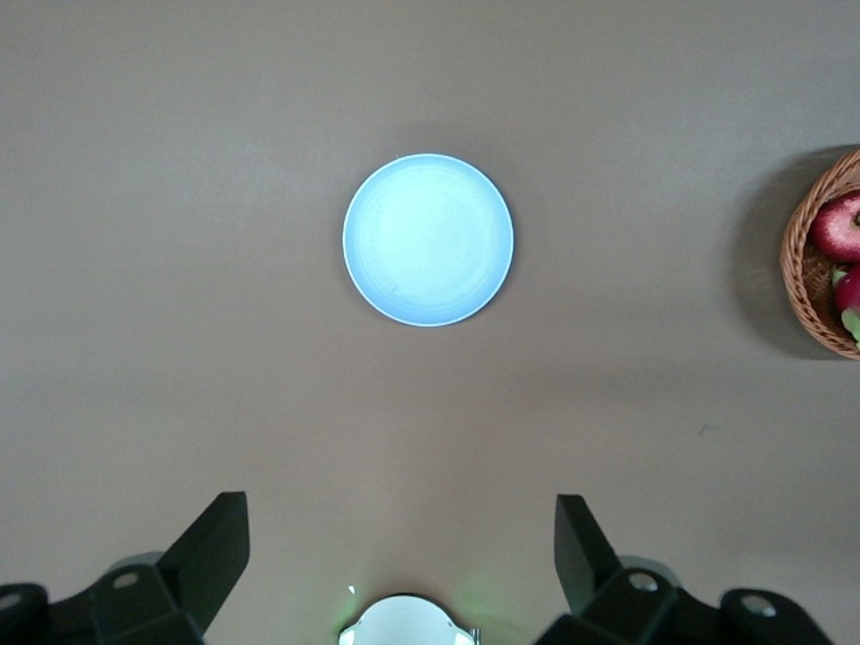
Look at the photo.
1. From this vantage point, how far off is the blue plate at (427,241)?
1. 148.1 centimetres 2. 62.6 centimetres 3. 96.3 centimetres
2
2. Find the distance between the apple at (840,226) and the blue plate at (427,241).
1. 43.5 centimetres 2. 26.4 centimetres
1
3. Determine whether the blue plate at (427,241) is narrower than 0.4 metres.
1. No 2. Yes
2
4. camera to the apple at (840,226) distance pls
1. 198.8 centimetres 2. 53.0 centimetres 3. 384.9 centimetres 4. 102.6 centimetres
2
